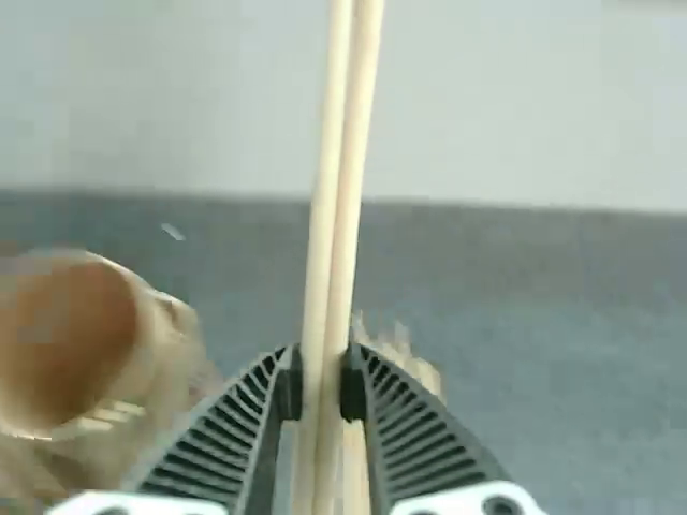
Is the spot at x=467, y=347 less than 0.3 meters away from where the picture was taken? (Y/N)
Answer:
N.
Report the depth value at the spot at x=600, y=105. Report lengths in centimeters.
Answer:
39.4 centimeters or so.
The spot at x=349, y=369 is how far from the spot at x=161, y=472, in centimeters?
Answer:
It comes to 4.8 centimeters.
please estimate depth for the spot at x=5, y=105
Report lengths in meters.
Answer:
About 0.399 meters from the camera.
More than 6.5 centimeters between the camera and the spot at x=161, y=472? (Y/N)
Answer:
Y.
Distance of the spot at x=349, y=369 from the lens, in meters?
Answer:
It's about 0.119 meters away.
